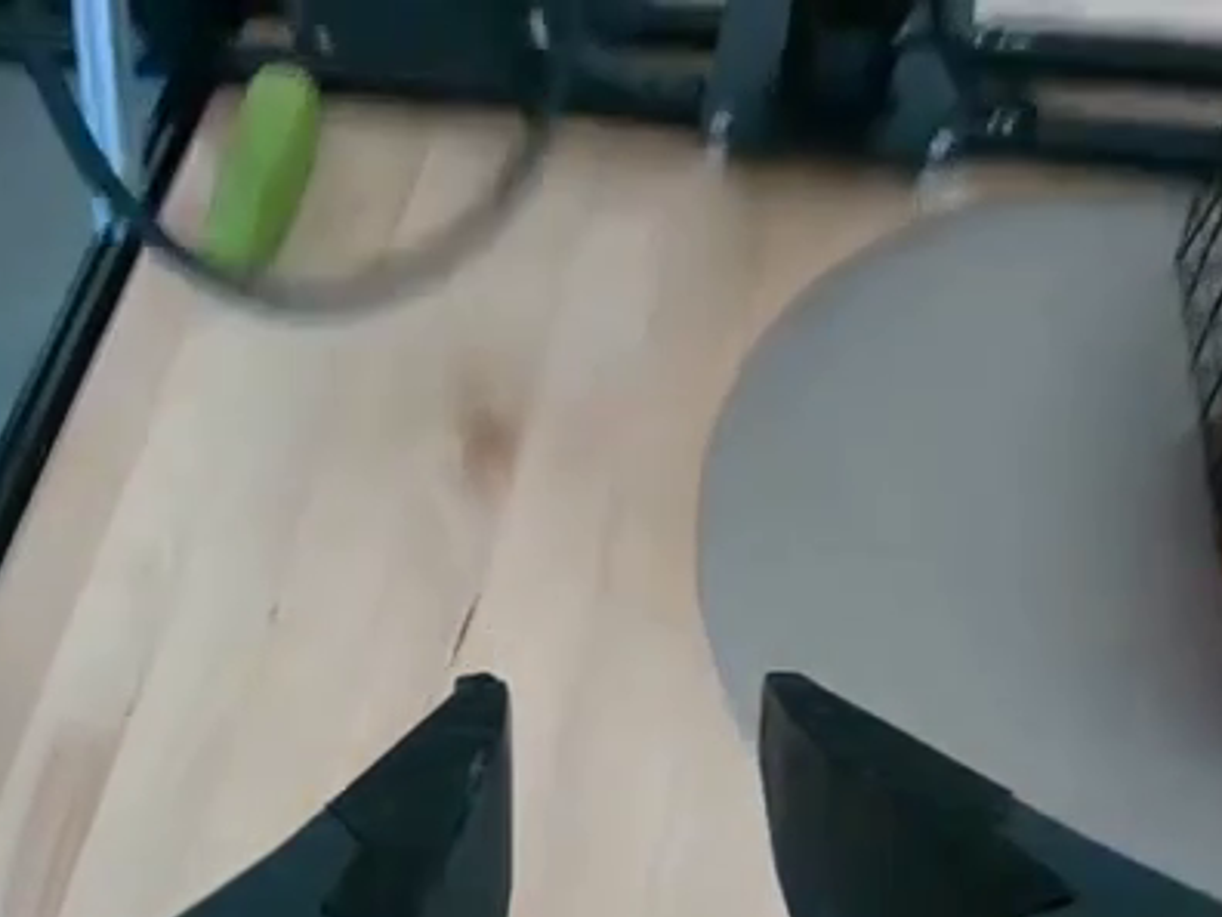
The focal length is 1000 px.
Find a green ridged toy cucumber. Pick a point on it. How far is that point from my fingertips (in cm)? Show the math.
Where the fingertips would meet: at (639, 728), depth ~ 10.9 cm
Green ridged toy cucumber: at (279, 118), depth ~ 52.0 cm
Ahead = object depth - fingertip depth = 52.0 - 10.9 = 41.1 cm
Right of the fingertips ~ -14.9 cm
Down from the fingertips ~ -25.0 cm
Total distance = sqrt(ahead**2 + right**2 + down**2) = sqrt(41.1**2 + (-14.9)**2 + (-25.0)**2) = 50.4 cm
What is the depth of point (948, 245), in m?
0.485
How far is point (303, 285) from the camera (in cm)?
52.2
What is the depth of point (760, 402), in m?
0.465
